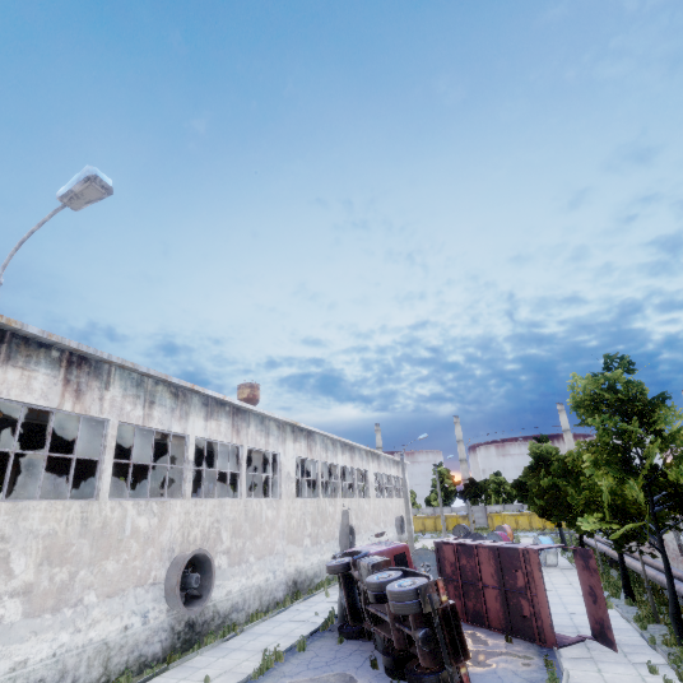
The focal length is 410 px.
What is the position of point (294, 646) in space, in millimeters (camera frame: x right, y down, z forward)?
(-1799, 11571, 14965)

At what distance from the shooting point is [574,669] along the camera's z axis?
12.4 m

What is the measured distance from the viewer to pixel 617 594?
20.6 meters

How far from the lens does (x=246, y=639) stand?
16025 millimetres

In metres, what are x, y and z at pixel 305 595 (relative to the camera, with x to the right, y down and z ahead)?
(-2.22, 15.12, 23.57)

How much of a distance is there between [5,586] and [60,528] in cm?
178

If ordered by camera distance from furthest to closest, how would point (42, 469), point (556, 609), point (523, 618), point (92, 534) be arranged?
1. point (556, 609)
2. point (523, 618)
3. point (92, 534)
4. point (42, 469)

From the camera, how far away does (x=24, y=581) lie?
10140 millimetres

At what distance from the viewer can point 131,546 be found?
13384 millimetres

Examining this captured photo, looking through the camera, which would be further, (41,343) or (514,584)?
(514,584)

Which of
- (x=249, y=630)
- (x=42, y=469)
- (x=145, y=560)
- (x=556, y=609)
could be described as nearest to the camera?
(x=42, y=469)

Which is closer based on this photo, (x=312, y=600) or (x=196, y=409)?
(x=196, y=409)

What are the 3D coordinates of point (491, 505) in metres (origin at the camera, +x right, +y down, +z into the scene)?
(26.09, 29.17, 72.48)

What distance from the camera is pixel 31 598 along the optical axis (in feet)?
33.5

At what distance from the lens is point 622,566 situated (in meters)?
20.0

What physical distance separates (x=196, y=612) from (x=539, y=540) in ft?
85.9

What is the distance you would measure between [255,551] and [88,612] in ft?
30.7

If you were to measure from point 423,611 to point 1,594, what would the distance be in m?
10.9

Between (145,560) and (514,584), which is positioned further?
(514,584)

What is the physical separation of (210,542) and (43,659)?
23.8 feet

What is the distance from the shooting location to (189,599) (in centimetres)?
1547

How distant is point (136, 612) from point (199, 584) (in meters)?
3.11

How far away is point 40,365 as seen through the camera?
459 inches
